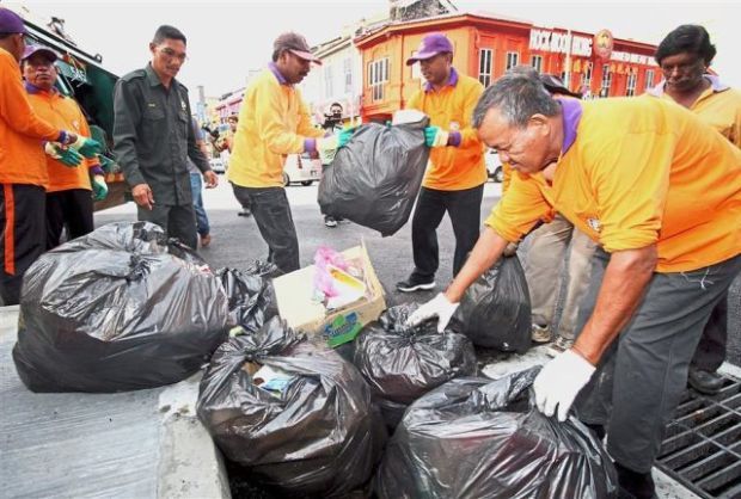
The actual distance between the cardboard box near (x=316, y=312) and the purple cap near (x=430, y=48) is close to 1.5 metres.
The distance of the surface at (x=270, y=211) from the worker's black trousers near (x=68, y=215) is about 1.2 metres.
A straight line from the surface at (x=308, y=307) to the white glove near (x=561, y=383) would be 1.1 metres long.
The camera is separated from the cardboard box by 2.2 metres.
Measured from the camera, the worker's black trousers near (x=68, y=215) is 3.0 metres away.
